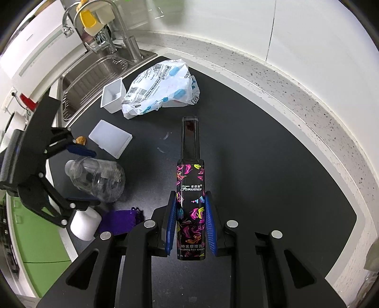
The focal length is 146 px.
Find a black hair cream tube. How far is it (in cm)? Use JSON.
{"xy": [190, 180], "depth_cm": 11.2}
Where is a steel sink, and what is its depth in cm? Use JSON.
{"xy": [95, 73], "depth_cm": 48.8}
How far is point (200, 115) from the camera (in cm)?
24.2
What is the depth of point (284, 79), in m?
0.187
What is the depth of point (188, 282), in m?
0.149
